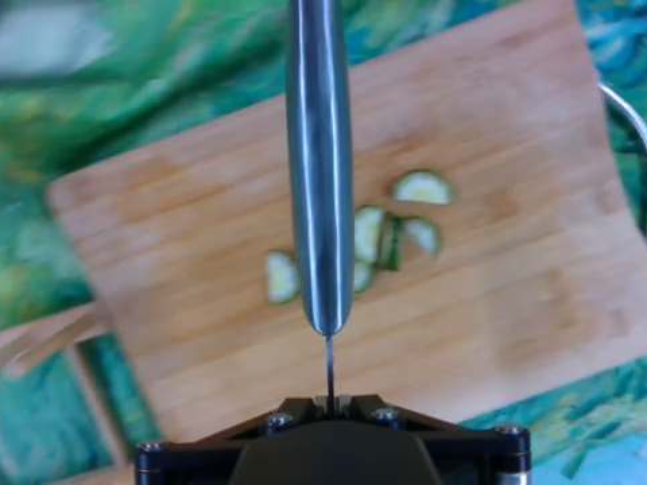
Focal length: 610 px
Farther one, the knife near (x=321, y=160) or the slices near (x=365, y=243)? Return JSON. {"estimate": "slices"}
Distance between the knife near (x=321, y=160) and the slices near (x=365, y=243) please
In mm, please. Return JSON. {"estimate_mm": 223}
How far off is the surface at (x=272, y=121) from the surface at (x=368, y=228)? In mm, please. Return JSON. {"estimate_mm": 87}
